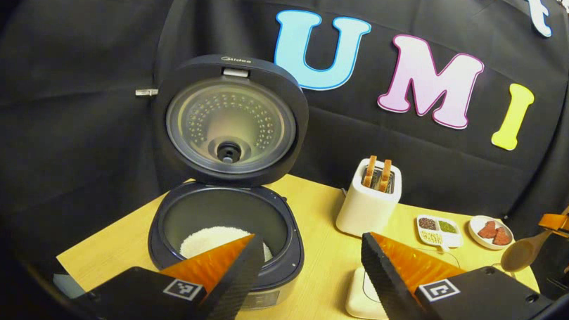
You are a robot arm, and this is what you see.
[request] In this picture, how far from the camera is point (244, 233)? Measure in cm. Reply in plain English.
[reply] Approximately 43.2 cm.
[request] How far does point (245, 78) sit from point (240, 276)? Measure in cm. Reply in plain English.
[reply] I get 24.2 cm.
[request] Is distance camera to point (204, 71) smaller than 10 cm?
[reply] No
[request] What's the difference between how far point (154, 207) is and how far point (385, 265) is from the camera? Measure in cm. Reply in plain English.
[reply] 41.6 cm.
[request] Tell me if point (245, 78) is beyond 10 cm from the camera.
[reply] Yes
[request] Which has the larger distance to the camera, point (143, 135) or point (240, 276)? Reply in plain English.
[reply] Point (143, 135) is the farther one.
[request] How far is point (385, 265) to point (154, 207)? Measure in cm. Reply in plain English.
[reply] It's about 58.0 cm.
